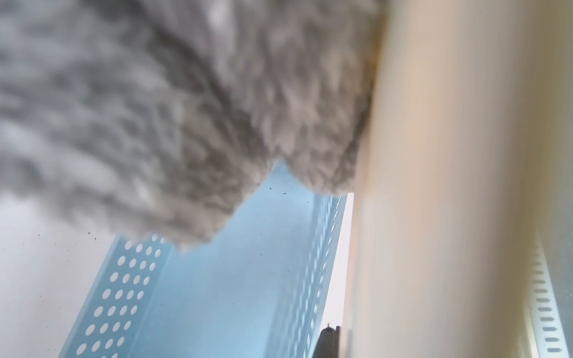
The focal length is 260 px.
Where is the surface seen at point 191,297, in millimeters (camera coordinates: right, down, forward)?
(-113, 138, 345)

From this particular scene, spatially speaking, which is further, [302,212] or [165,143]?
[302,212]

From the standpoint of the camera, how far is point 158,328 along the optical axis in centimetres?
33.9

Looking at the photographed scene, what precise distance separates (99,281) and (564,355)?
532mm

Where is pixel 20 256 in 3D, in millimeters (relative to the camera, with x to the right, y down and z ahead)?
(-331, 92, 385)

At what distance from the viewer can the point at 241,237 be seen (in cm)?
36.1

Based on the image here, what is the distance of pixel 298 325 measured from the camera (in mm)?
321

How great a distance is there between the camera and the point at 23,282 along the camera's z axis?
0.374m

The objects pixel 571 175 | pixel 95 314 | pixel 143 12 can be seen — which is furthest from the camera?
pixel 571 175

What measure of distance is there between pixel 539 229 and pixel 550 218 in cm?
2.5

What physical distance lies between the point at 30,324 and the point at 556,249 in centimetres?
67.1

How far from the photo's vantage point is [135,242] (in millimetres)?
321

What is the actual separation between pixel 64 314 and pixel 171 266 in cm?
12.7

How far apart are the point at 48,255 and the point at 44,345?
9.8cm

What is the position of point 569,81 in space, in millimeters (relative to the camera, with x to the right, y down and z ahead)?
(474, -154, 381)

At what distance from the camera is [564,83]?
381 mm

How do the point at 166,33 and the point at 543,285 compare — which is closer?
the point at 166,33

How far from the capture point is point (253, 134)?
0.211ft

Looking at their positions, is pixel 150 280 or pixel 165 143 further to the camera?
pixel 150 280

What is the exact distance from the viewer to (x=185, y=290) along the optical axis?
34.9 cm

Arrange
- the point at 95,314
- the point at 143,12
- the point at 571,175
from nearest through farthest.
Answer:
the point at 143,12 < the point at 95,314 < the point at 571,175

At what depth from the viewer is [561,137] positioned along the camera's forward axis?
1.163 feet

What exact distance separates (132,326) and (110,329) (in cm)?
2.8
